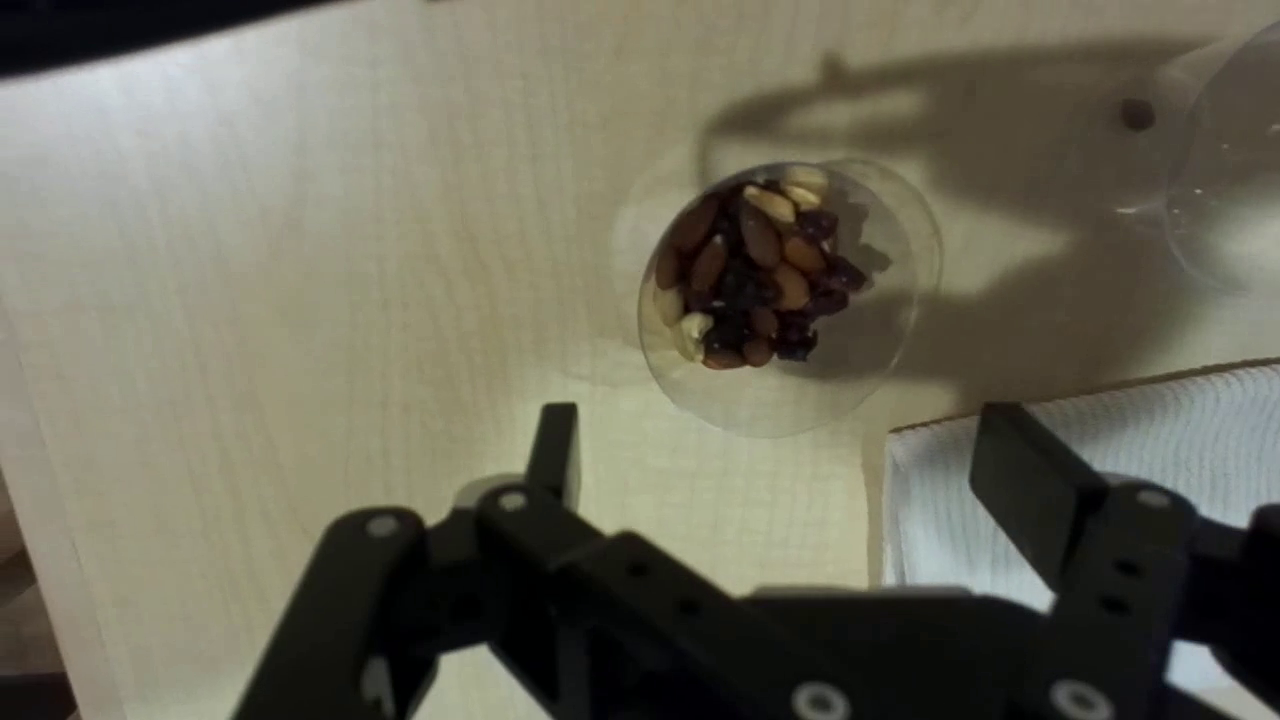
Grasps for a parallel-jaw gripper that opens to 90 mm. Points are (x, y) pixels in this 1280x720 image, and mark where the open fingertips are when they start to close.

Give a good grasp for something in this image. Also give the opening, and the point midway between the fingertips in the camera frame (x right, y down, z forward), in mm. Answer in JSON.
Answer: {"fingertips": [[655, 355], [826, 183]], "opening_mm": 90, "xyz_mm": [35, -34, 276]}

